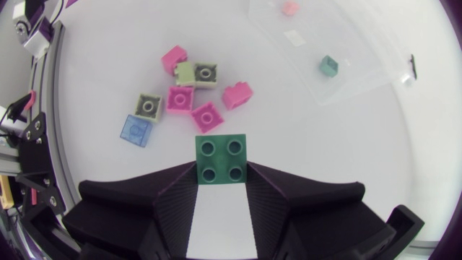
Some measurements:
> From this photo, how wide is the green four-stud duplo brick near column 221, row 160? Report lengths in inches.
1.2in
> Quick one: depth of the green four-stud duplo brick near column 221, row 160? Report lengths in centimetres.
9.4cm
